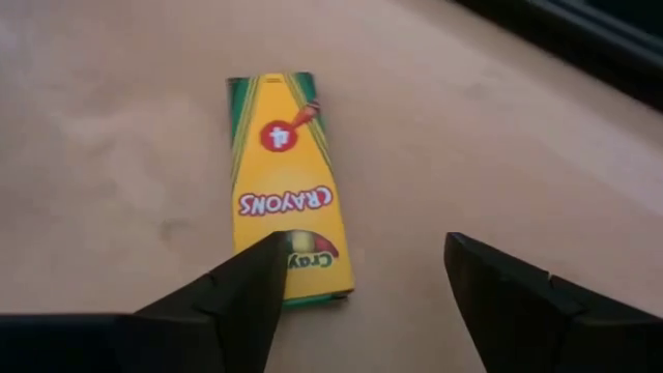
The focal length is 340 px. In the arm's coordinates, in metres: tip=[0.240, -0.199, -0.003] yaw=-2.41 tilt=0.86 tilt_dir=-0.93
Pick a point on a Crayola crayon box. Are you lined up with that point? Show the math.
Crayola crayon box: at (284, 187)
Where the gripper would land if lowered straight down: (362, 250)
Gap right in the image: about -0.028 m
Gap up in the image: about 0.017 m
Image right, in the arm's axes = (cos(yaw), sin(yaw)) = (cos(-2.41), sin(-2.41)) = (-0.744, -0.668)
Image up, in the arm's axes = (-sin(yaw), cos(yaw)) = (0.668, -0.744)
Move = gap right * image right + gap up * image up = -0.028 * (-0.744, -0.668) + 0.017 * (0.668, -0.744) = (0.032, 0.006) m
Target = tip + move = (0.240, -0.199) + (0.032, 0.006) = (0.272, -0.193) m
Distance to move = sqrt(0.032^2 + 0.006^2) = 0.033 m
Lined up (within 0.02 m)? 0.033 >= 0.02, so no
